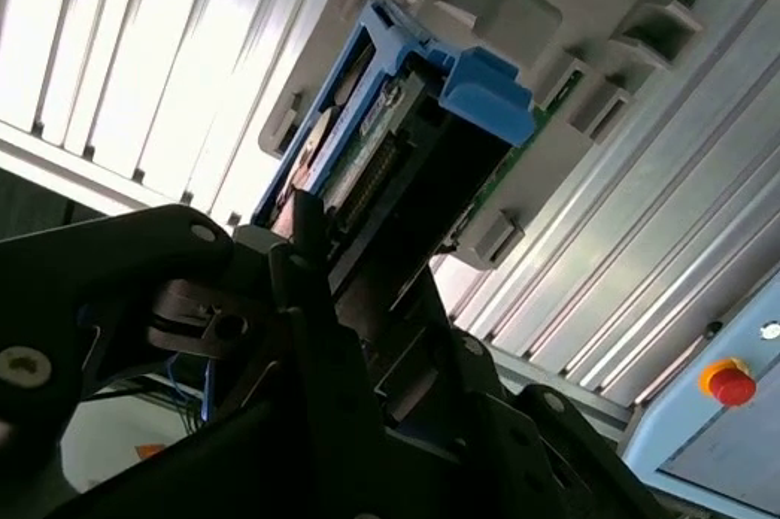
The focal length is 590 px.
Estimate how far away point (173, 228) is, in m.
0.107
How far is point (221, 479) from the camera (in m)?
0.073
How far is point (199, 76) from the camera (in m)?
0.406
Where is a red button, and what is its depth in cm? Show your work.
Location: (733, 388)
Edges: (718, 372), (747, 402)
Size in pixels = √((747 − 718)² + (402 − 372)²) = 42 px
Physical size ≈ 3.0 cm
Distance from the camera = focal length × physical size ÷ size in pixels = 590 × 3.0 ÷ 42 = 42.1 cm
